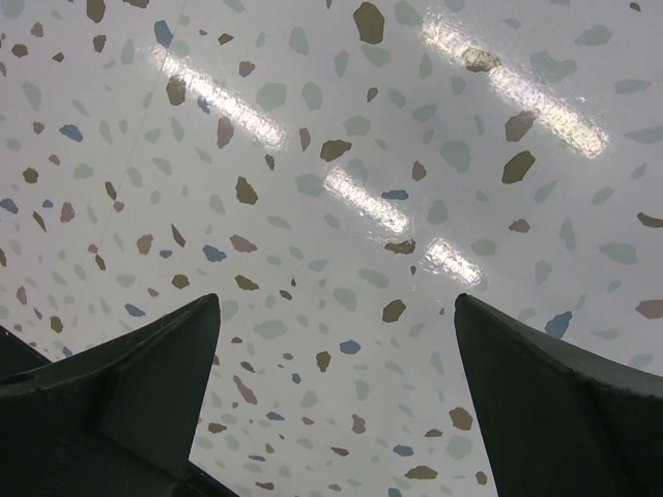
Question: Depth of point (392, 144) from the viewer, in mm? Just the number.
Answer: 238

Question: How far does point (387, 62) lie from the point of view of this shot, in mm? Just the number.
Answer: 223

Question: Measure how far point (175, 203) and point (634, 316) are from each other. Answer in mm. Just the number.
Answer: 306

